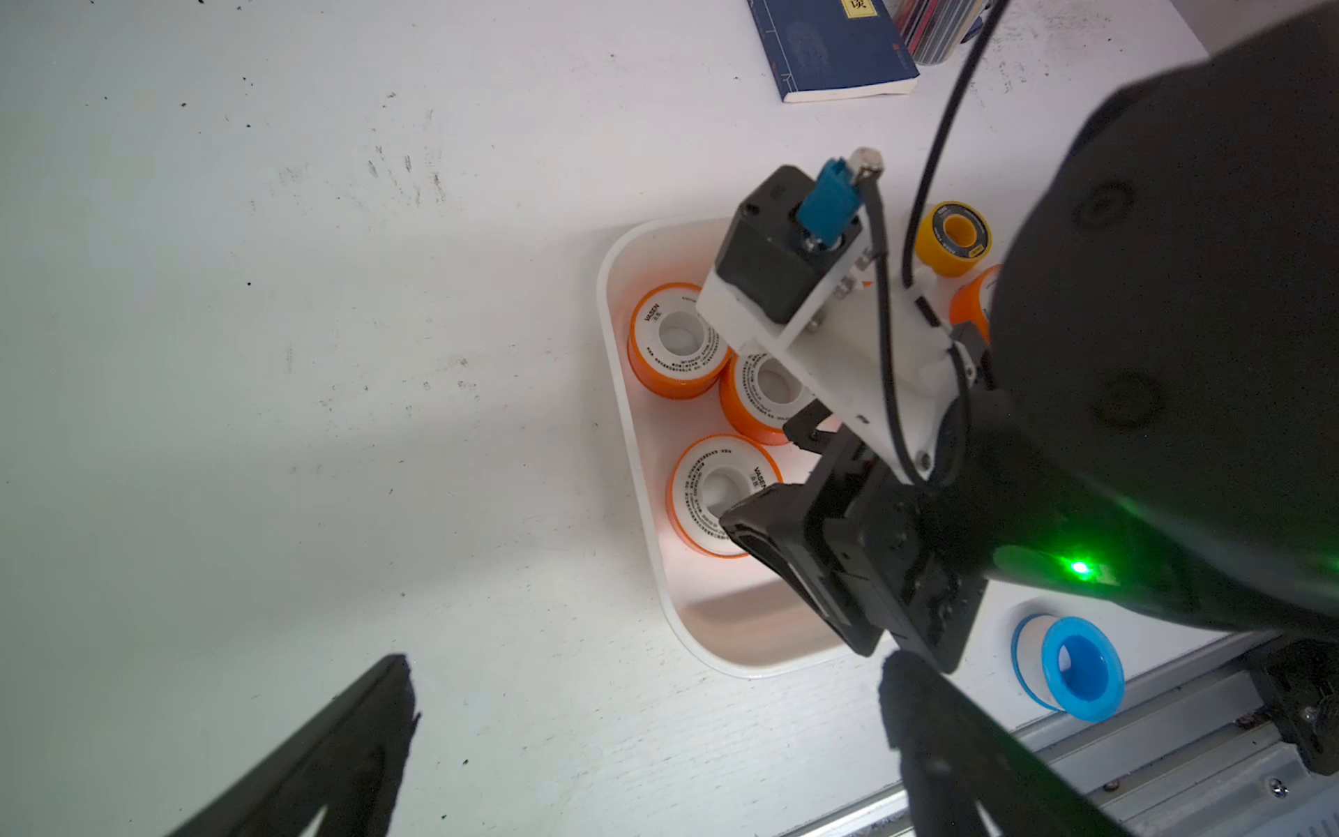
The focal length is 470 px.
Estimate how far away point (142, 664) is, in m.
0.250
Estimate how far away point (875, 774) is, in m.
0.276
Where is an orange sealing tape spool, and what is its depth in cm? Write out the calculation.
Location: (727, 469)
Opposite edges: (690, 546), (746, 439)
Size in pixels = √((746 - 690)² + (546 - 439)²) = 121 px
Actual size ≈ 7.0 cm
Depth = focal length · actual size / size in pixels = 470 · 7.0 / 121 = 27.2 cm
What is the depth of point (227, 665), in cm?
25.4
